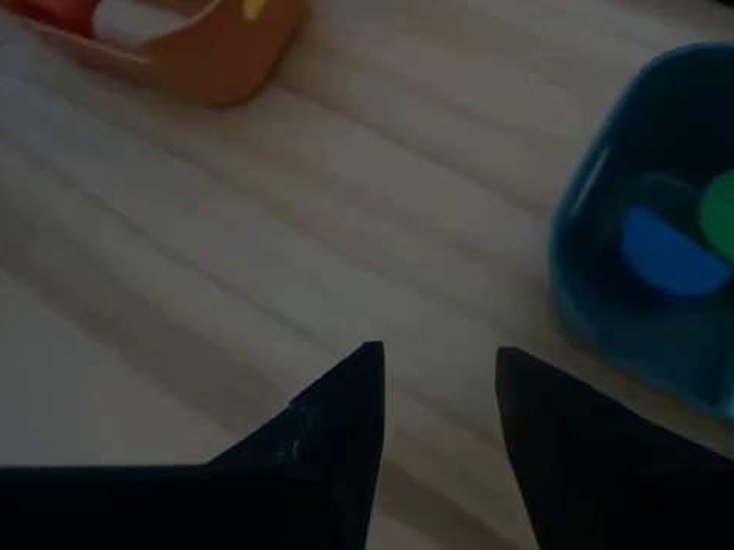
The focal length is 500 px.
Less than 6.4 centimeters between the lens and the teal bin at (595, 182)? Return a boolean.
False

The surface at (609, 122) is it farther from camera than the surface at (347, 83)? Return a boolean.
False

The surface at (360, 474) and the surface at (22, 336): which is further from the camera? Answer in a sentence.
The surface at (22, 336) is further.

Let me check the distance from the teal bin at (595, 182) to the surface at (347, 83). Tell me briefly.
Around 13.2 centimeters.

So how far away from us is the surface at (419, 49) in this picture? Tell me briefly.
Around 23.7 centimeters.

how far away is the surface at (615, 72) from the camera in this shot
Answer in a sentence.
It's roughly 21.4 centimeters from the lens.

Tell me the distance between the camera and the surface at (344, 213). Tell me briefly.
Depth: 22.0 centimeters.

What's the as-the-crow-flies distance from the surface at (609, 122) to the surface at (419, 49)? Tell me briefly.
12.1 centimeters or so.

